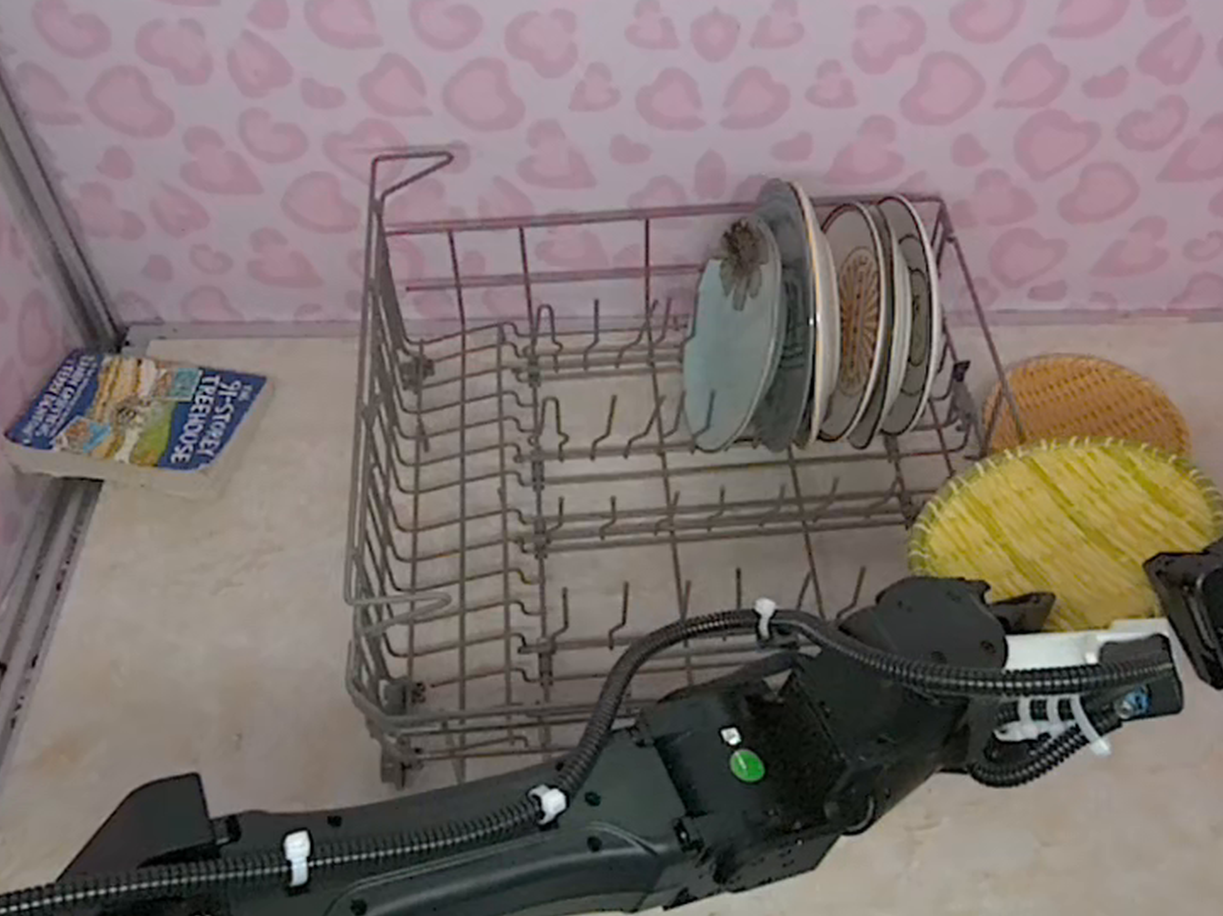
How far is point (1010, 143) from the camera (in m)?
1.114
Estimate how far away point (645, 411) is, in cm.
103.6
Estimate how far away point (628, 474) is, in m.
1.081
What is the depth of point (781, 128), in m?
1.099
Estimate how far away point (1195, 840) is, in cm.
90.6
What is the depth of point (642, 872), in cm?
49.9
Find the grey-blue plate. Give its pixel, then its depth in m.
(787, 204), 0.957 m
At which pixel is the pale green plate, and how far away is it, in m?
(735, 318), 1.079 m
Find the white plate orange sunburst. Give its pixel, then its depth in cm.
(865, 304), 96.6 cm
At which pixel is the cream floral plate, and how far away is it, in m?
(903, 229), 0.978 m
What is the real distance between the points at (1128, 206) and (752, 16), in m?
0.407
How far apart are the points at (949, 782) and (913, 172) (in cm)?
53.1
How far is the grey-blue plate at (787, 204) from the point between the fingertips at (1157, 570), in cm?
39.8
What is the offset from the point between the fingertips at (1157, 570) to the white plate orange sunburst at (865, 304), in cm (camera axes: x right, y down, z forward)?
-11.5, -17.4, 26.4
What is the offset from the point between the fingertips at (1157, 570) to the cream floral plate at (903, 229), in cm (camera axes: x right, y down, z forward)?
-8.5, -23.3, 27.6
